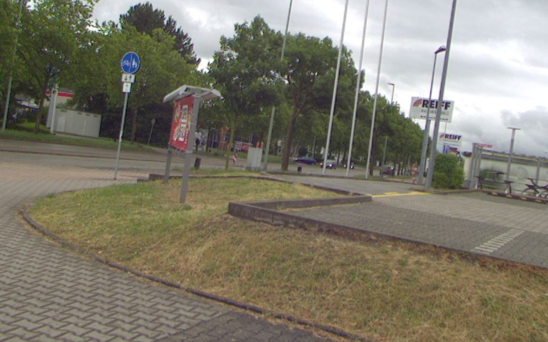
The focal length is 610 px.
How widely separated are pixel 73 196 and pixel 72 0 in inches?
1562

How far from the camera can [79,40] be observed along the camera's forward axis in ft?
148

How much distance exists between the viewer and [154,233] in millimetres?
7005

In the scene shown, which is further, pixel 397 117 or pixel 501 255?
pixel 397 117

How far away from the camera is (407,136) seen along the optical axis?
6006cm

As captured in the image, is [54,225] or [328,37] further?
[328,37]

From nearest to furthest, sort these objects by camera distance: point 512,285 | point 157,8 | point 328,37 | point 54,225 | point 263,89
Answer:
point 512,285 < point 54,225 < point 263,89 < point 328,37 < point 157,8

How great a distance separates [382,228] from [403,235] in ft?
1.37

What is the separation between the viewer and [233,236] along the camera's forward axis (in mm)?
6450

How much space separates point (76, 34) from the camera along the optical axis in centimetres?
4628

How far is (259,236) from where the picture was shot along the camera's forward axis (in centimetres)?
641

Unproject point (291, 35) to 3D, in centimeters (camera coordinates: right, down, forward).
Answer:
(106, -829, 3807)

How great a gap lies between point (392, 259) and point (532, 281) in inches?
47.3

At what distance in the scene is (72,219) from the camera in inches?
318

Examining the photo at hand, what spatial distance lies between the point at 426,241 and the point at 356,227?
857 millimetres

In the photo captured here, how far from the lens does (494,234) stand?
8.57 meters

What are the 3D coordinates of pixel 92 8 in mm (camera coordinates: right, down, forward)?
(-14182, -12212, 46369)

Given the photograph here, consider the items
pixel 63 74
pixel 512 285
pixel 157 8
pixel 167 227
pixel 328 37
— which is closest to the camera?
pixel 512 285

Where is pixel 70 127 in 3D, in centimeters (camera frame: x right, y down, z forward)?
(-2250, -466, 6615)

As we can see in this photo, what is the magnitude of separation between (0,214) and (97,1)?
138ft

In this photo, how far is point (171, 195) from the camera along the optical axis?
9578mm

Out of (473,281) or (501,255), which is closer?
(473,281)

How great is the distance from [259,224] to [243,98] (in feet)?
72.5
